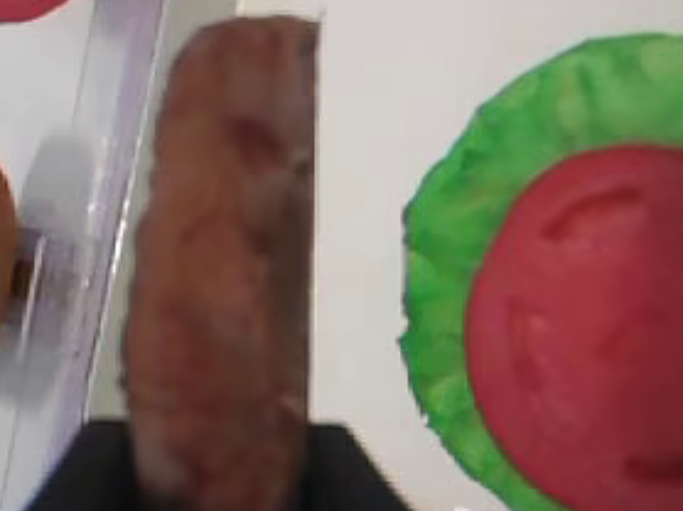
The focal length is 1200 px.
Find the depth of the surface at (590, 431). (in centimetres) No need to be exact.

Roughly 27 cm

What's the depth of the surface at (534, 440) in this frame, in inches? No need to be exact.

Roughly 11 in

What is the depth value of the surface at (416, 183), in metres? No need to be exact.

Roughly 0.32 m

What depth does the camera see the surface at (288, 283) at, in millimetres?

Roughly 105 mm

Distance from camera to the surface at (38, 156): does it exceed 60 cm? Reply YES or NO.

NO

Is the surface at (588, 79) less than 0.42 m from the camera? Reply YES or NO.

YES

